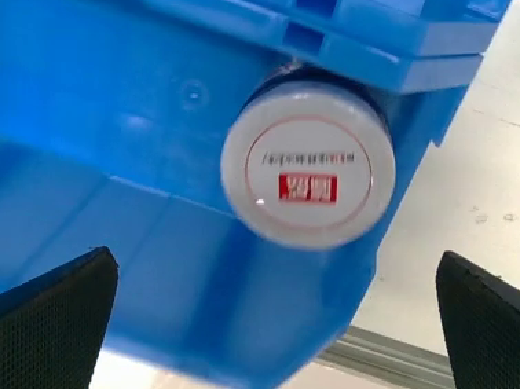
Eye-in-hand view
Prompt: How far apart are the jaw tips and the blue bin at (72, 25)? In centimeters, please.
Response: 18.6 centimeters

